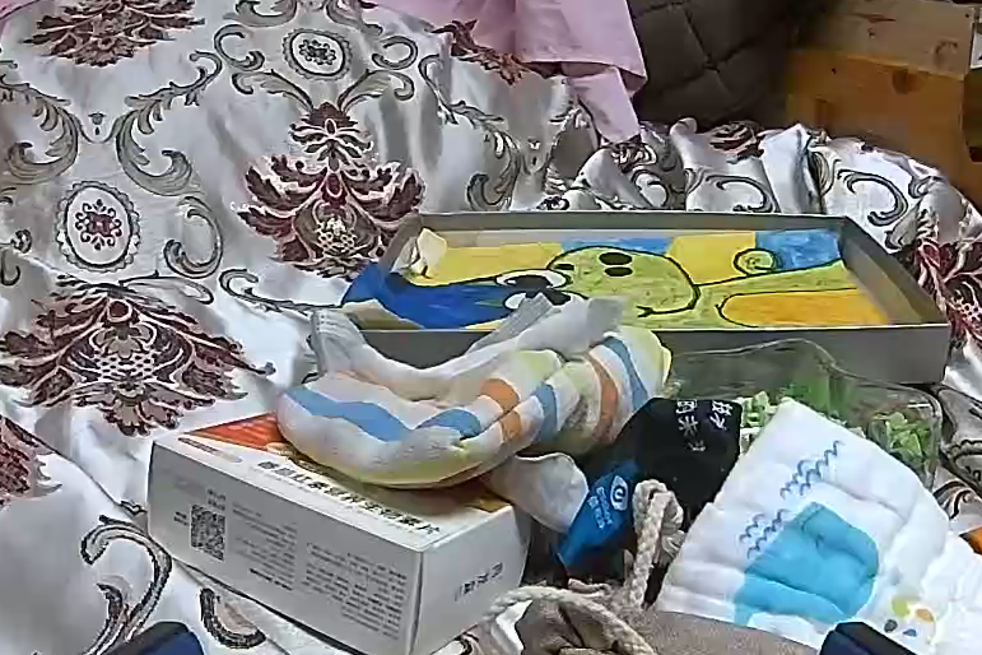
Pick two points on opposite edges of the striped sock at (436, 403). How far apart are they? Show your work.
True size ≈ 15.7 cm
Endpoints: (278, 426), (667, 372)
Size in pixels = √((667 - 278)² + (426 - 372)²) = 393 px
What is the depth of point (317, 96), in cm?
77.7
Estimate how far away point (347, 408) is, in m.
0.337
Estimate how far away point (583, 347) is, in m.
0.362
